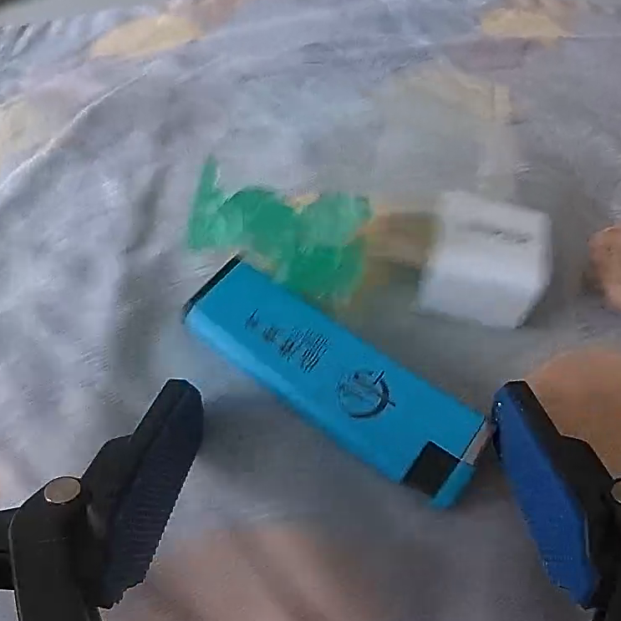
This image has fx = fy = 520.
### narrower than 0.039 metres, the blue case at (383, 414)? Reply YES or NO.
YES

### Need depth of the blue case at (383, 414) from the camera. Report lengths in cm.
11.1 centimetres

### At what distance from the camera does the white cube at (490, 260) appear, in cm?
12.1 centimetres

